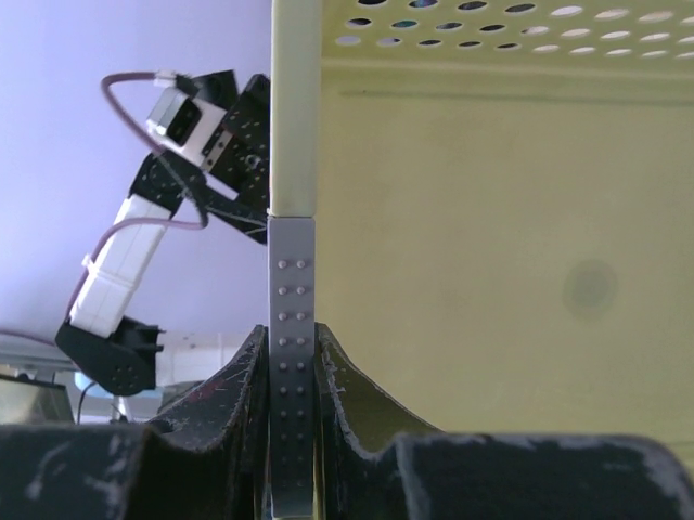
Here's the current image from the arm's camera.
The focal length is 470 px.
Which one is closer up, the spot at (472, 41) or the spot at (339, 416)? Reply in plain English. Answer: Comparing the spot at (472, 41) with the spot at (339, 416), the nearer to the camera is the spot at (339, 416).
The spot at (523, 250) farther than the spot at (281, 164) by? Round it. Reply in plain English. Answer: With the spot at (281, 164) set to zero depth, the spot at (523, 250) sits at 13 cm.
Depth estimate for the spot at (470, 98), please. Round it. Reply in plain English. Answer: The spot at (470, 98) lies at roughly 21 cm from the camera.
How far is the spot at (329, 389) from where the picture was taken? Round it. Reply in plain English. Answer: The estimated depth of the spot at (329, 389) from the camera is 9 cm.
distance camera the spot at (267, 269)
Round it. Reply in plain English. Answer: In camera coordinates, the spot at (267, 269) has a depth of 93 cm.
